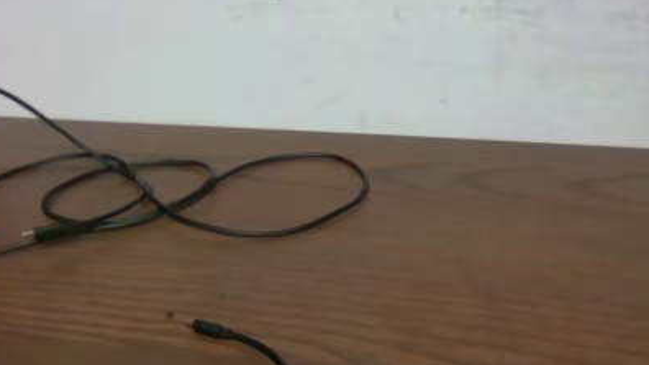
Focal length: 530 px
Please report the distance between the lens and the spot at (620, 117). 56.2 centimetres.
Find the distance between the spot at (7, 205) and the camera. 50.1 centimetres.
Determine the distance from the spot at (620, 117) to the spot at (281, 85). 37.9 centimetres.
